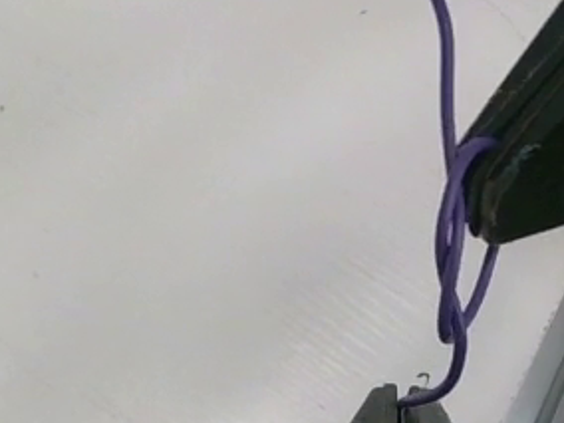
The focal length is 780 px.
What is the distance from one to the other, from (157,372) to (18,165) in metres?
0.109

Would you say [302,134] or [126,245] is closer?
[126,245]

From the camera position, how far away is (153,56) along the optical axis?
40.9cm

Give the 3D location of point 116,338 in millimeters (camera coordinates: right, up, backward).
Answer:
(-63, -50, -312)

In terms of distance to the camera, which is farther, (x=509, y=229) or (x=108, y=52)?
(x=108, y=52)

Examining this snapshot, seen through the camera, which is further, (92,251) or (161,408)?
(92,251)

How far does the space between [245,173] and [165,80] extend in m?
0.063

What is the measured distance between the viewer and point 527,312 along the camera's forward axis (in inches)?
14.58

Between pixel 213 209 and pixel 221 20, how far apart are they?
125mm

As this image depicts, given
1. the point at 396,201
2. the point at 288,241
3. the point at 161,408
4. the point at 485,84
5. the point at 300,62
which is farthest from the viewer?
the point at 485,84

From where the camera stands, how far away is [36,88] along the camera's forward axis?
37.8cm

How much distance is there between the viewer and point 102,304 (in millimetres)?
319

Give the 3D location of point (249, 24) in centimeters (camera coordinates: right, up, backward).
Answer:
(-1.6, 9.9, -44.2)

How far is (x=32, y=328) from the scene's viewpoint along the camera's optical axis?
30.6 centimetres

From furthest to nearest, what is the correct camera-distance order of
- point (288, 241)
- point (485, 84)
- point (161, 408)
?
point (485, 84)
point (288, 241)
point (161, 408)

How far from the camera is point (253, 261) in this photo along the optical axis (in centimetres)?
34.9

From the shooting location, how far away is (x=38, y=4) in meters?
0.410

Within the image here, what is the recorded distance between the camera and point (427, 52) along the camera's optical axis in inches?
18.50

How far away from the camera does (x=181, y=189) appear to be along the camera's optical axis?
36.3 cm

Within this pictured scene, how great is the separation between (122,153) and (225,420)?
0.133 meters

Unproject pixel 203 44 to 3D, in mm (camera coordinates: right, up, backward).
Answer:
(-38, 84, -423)

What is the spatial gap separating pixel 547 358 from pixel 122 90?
238mm

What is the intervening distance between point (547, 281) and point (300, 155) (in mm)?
140
